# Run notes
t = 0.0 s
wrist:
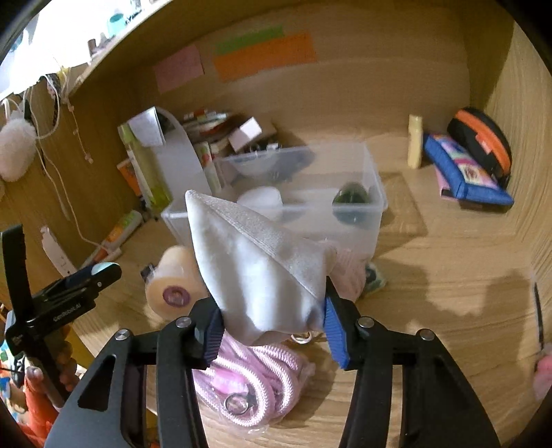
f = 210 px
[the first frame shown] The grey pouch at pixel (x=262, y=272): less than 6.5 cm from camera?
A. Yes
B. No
B

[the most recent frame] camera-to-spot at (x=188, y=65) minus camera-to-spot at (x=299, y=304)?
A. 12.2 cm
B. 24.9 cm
B

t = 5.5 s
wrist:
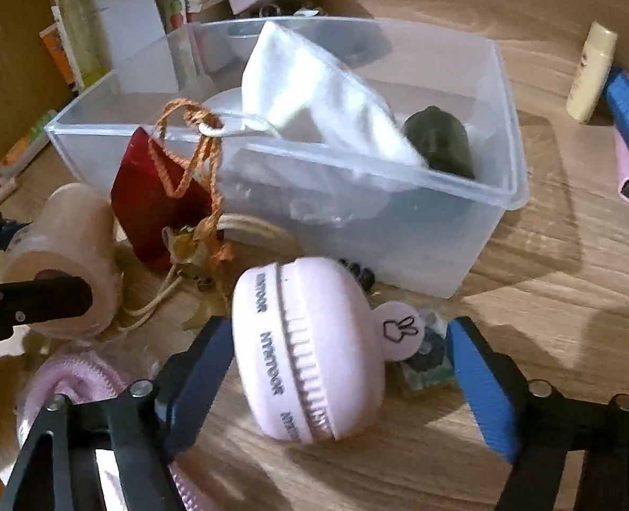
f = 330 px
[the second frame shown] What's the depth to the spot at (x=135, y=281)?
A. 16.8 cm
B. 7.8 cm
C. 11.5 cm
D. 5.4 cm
A

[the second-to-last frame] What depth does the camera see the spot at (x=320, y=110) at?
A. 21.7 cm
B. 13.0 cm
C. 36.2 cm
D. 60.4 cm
C

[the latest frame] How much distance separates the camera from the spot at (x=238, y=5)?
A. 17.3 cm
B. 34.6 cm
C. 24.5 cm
C

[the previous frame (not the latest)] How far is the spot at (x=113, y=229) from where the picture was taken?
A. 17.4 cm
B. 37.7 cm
B

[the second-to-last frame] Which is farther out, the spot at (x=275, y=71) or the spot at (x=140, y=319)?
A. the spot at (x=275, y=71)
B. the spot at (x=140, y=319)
A

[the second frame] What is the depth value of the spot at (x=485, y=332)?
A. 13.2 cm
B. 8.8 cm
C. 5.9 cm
A

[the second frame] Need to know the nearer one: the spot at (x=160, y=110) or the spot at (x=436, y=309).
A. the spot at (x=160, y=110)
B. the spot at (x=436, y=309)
B

